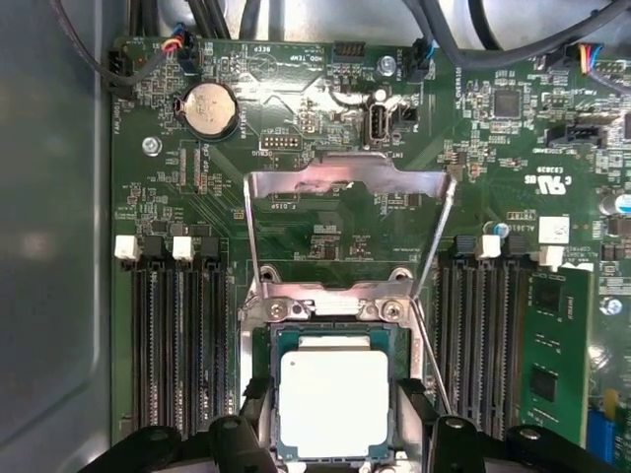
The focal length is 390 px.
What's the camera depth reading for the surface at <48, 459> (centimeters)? 12.3
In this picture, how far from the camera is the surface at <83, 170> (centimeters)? 14.1
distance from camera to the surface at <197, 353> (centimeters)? 15.8
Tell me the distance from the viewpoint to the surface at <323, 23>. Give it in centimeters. 17.2
